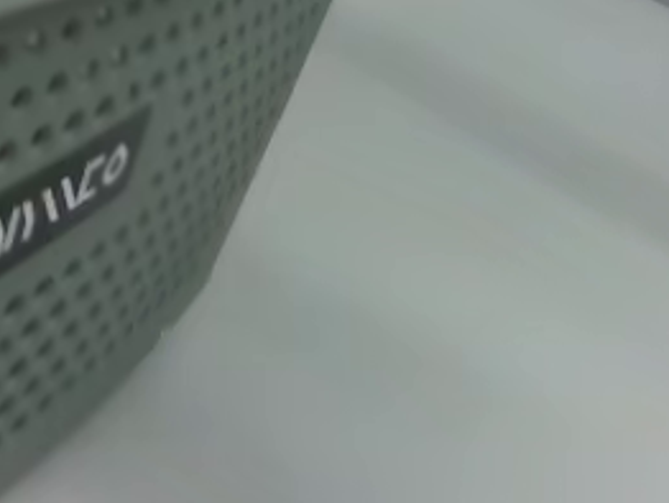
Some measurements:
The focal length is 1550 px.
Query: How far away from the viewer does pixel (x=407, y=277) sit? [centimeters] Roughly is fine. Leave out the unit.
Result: 52
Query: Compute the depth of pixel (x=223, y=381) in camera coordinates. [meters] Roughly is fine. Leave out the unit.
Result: 0.43
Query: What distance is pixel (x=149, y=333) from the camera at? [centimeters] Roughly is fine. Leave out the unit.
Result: 40
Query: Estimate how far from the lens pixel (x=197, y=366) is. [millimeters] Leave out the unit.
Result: 430
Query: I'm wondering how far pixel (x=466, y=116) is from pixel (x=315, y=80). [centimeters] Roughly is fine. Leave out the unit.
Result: 7
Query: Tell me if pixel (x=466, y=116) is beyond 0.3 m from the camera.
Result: Yes
